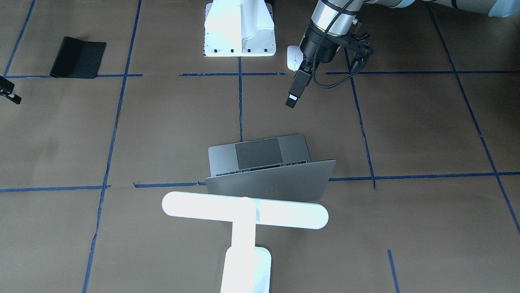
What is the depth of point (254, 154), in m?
0.862
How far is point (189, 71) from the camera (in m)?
0.993
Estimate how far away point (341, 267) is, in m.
0.753
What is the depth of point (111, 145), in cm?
86.6
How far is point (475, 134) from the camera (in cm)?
93.5
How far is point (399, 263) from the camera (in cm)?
75.9
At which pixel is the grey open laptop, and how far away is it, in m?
(282, 170), 0.642 m
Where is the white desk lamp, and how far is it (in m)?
(247, 269), 0.416 m
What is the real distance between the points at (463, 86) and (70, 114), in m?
1.358
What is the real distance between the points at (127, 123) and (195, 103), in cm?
22.2
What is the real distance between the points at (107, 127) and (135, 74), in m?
0.216
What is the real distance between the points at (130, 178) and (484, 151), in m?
1.122
